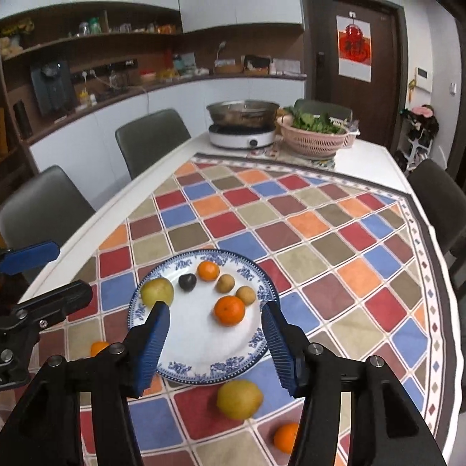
If the small orange located at (229, 308) were picked up and set down at the pink basket located at (318, 146), which way would it have moved across the image: left or right?
=> right
Which direction, right or left, gets the pink basket located at (318, 146) over to the blue-and-white plate located at (203, 351)?
=> left
Down or up in the picture: which way must the pink basket located at (318, 146) go to end up at the small orange located at (229, 308)?
=> down
The pink basket located at (318, 146) is fixed in place. Closer to the camera or farther from it: which way does the blue-and-white plate located at (203, 351) have to go to reach it?
=> farther
Is the small orange located at (229, 308) wider than 0.03 metres in width?
=> yes
depth check: moving the pink basket located at (318, 146) to the small orange located at (229, 308), does it go closer to the camera or farther from it?
=> closer
